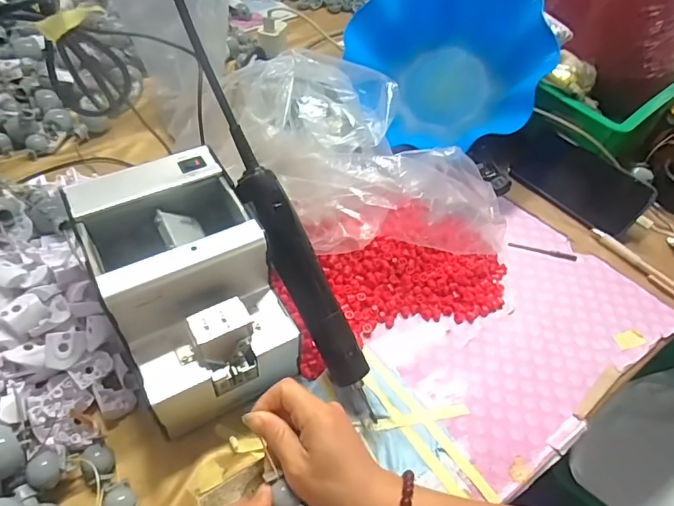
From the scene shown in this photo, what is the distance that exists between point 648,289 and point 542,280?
13.2 cm

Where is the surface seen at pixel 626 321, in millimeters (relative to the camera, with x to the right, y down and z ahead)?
(319, 75, 534)

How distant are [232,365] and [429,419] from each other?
0.187 m

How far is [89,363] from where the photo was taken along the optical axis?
16.86 inches

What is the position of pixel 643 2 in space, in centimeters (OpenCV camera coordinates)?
(43.3, -35.2, 68.4)

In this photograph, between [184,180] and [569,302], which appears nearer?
[184,180]

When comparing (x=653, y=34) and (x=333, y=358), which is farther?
(x=653, y=34)

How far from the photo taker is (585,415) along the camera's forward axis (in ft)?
1.492

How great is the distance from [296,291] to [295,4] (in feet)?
2.782

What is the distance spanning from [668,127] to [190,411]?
75.0 centimetres

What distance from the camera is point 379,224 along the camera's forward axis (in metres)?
0.541

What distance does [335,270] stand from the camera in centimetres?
51.1

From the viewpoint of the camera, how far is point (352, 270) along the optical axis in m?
0.517

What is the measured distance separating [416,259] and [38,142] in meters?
0.519

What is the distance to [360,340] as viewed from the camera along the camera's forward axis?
48.7 cm

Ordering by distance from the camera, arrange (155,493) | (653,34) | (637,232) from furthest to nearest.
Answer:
(653,34)
(637,232)
(155,493)

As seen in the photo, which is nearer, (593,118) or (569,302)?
(569,302)

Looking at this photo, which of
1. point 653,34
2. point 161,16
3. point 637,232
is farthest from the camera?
point 161,16

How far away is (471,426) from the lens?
441mm

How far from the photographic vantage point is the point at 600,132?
62.8 centimetres

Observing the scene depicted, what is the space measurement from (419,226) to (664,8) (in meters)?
0.518

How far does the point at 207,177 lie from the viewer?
1.375 feet

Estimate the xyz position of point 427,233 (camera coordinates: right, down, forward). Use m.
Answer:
(0.106, -0.023, 0.568)
